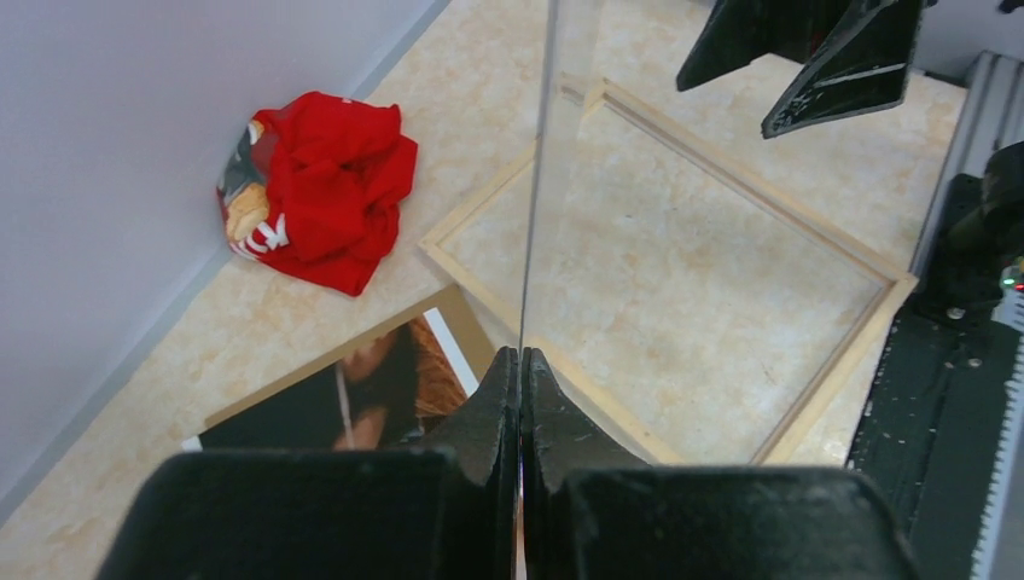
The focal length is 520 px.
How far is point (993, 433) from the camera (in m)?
0.50
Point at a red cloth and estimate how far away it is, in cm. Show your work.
Pixel: (332, 150)
Endpoints: (311, 281), (342, 97)
Apparent size = sqrt((342 - 311)^2 + (281 - 97)^2) = 187 px
Real size ≈ 22.3 cm
Distance = focal length * real size / apparent size = 520 * 22.3 / 187 = 62.0 cm
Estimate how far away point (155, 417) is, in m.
0.56
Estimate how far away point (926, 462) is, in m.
0.49
